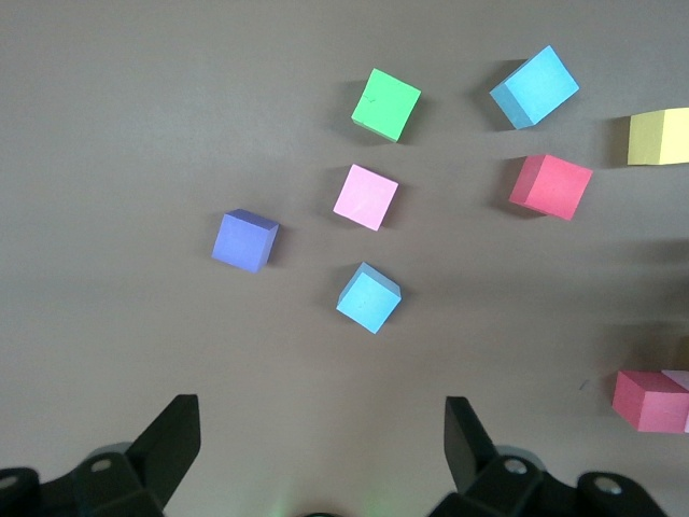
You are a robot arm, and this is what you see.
To get the green cube @ [389, 99] sliding toward the red block @ [649, 401], which side of it do I hit, right or left, camera view?
Answer:
left
For someone opposite the camera, to bring the pink block @ [551, 183] closer to the green cube @ [389, 99], should I say move it to your left or right?
Answer:
right
If only the right half of the picture were blacked out, would the pink block @ [551, 183] be mostly blacked out too?
Answer:
yes
With y measured upward from the image's bottom edge, which of the light blue block @ [369, 298] or the red block @ [649, 401] comes first when sorting by y descending?
Answer:
the light blue block
If a marble started at the red block @ [649, 401] and rolled straight toward the right edge of the photo, would it cross the photo's centre line?
Answer:
no
